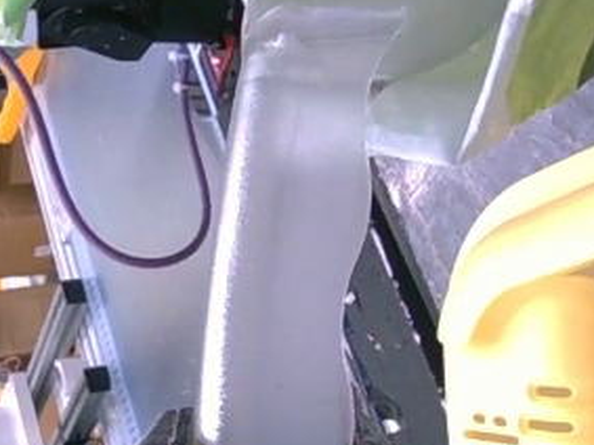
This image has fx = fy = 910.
From where the picture was taken, the point at x=546, y=372 is about 30 centimeters away.
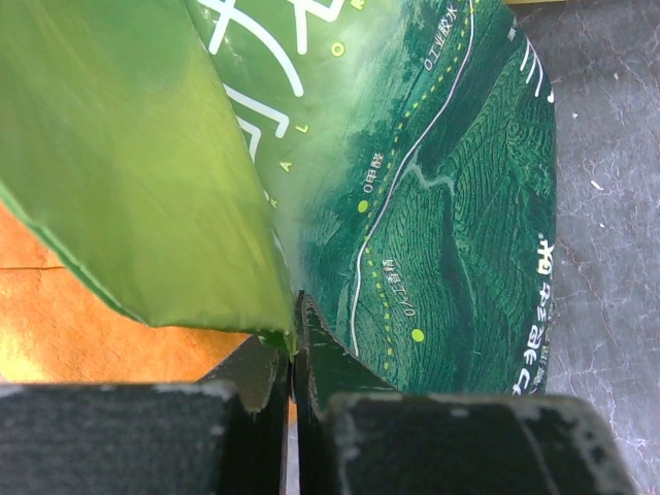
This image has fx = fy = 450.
From where the picture was taken, the point at x=522, y=426 is about 3 centimeters away.
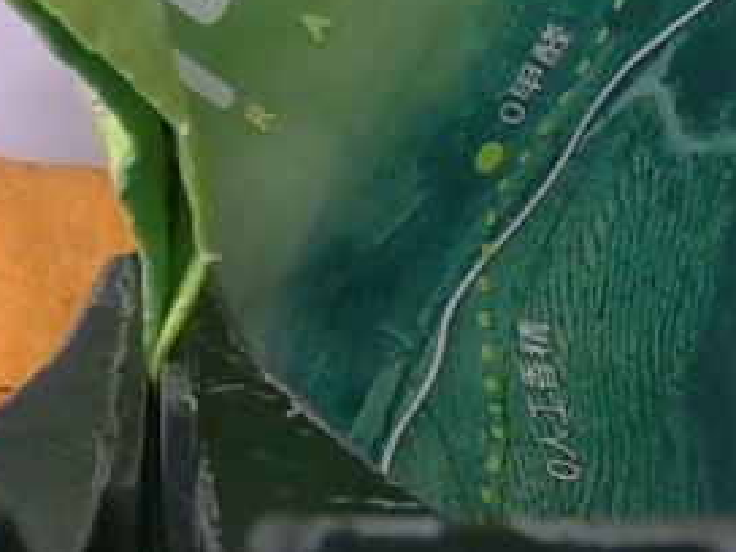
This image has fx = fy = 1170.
From where the picture was taken, the point at x=60, y=152 is about 59 centimeters away.
